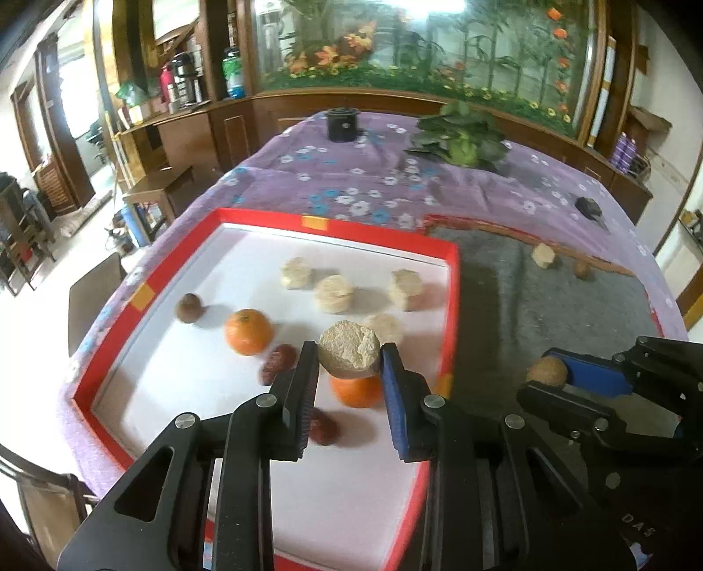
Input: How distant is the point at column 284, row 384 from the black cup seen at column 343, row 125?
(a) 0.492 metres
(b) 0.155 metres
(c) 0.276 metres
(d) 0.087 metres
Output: (a)
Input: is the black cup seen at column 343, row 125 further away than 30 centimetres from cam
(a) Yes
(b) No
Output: (a)
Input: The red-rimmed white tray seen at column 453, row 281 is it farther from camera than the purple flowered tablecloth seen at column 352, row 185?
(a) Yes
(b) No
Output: (b)
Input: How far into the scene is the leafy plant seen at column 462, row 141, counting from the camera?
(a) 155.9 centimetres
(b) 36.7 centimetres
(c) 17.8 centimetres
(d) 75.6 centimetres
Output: (b)
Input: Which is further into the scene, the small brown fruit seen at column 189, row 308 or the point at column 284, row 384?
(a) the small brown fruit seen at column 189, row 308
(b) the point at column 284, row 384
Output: (a)
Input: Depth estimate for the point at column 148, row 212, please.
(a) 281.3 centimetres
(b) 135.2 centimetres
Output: (b)
